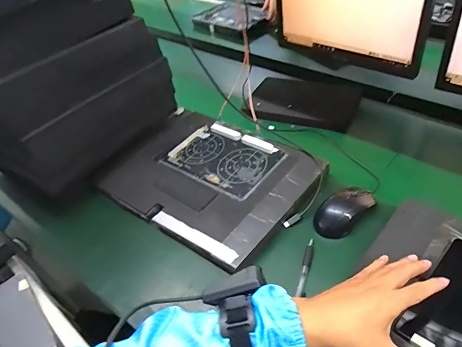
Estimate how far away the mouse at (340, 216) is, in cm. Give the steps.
Edges: (365, 190), (320, 236)
Actual span ≈ 10.4 cm
Span in pixels = √((365 − 320)² + (236 − 190)²) = 64 px
Focal length ≈ 350 px
Distance from the camera = focal length × actual span / span in pixels = 350 × 10.4 / 64 = 56.9 cm
